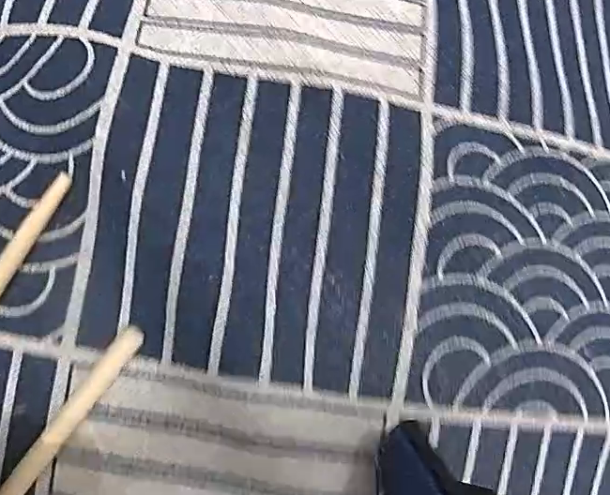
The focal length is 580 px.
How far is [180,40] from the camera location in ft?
0.43

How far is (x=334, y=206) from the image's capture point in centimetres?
13.1

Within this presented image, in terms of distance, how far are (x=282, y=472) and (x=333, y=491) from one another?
0.01m

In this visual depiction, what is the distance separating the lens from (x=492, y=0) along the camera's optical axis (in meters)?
0.15

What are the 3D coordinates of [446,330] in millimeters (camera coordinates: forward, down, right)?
(130, 18, 33)

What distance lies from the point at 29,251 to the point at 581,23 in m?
0.17

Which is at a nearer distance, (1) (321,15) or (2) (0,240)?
(2) (0,240)

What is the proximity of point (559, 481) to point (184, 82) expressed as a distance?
0.14 metres

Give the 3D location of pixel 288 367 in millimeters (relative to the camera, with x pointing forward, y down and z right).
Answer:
(121, 25, -3)

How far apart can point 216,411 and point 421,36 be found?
0.355ft

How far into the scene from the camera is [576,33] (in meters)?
0.16

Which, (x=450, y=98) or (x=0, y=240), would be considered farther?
(x=450, y=98)

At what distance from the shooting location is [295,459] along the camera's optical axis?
117 millimetres

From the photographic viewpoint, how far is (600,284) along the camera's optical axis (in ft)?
0.47

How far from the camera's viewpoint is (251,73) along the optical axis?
0.13 metres

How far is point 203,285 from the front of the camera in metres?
0.12

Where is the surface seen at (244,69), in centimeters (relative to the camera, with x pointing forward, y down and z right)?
(13.4, -4.3, -1.3)

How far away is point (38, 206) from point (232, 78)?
0.05 meters

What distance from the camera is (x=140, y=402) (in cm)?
11.3

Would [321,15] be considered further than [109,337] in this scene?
Yes

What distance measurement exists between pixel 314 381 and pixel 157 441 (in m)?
0.04
